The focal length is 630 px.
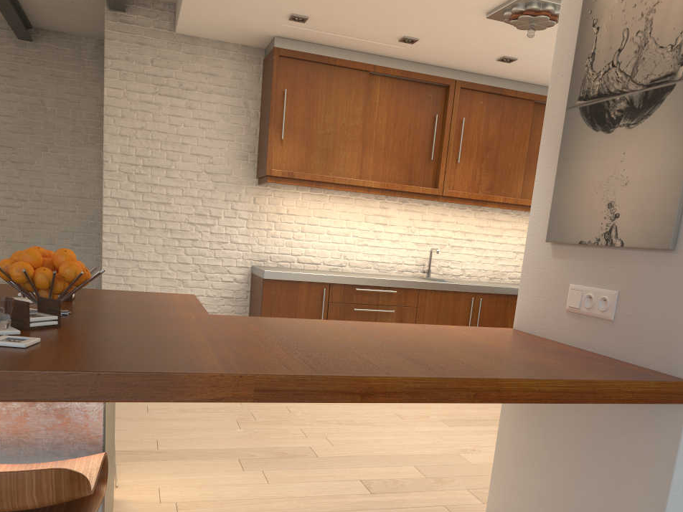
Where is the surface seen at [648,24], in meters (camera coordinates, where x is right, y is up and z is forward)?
(1.03, 0.76, 2.28)

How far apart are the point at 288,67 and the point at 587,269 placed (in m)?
3.77

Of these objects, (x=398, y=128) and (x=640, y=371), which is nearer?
(x=640, y=371)

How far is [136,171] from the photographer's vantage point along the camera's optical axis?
563 cm

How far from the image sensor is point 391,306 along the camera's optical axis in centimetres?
579

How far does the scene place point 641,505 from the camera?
6.62 ft

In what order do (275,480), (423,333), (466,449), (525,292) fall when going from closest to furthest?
(423,333), (525,292), (275,480), (466,449)

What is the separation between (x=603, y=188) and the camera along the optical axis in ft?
7.81

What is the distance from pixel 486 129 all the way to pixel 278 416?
3495 mm

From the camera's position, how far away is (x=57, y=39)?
681 cm

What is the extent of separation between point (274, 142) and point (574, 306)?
3.62 metres

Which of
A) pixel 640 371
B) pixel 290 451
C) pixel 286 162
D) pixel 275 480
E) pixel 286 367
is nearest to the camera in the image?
pixel 286 367

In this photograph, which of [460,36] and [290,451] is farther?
[460,36]

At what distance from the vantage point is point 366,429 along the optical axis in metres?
4.08

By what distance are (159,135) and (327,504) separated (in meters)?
3.90

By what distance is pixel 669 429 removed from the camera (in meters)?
1.97

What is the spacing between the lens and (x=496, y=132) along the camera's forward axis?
6198 millimetres

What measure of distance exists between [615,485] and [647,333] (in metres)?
0.55

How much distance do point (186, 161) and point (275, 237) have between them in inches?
40.6

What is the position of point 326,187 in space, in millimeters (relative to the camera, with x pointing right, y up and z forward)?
(-137, 589, 5702)

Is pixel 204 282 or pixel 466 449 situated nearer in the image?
pixel 466 449

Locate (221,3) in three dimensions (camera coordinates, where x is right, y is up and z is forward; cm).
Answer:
(-87, 178, 487)

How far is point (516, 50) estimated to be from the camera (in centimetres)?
532
